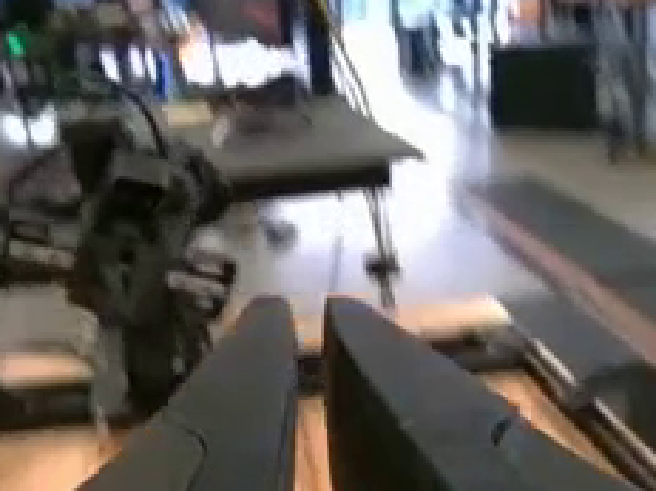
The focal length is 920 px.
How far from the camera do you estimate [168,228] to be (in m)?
0.72

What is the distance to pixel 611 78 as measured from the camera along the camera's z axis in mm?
5427

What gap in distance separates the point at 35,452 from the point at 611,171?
4299mm

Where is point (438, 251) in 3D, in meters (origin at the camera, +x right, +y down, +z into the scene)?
(0.427, 0.017, 3.766)

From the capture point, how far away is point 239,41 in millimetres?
1347

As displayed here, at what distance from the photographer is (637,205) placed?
4.23m

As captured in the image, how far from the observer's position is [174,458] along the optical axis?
0.226 feet

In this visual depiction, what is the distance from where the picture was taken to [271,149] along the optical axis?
130.1cm

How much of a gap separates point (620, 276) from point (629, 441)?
2750 millimetres

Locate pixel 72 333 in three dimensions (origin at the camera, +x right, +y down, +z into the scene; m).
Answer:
(-0.313, 0.107, 1.122)

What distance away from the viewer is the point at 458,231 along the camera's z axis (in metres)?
3.99

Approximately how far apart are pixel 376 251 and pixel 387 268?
37mm

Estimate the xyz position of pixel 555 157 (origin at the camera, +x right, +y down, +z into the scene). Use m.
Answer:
(1.199, -0.479, 5.107)

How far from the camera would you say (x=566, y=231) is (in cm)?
393.6

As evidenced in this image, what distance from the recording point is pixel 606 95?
546.8cm

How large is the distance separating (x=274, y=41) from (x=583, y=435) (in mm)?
626

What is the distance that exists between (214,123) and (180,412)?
1.44 m

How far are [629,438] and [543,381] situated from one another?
13.3 cm
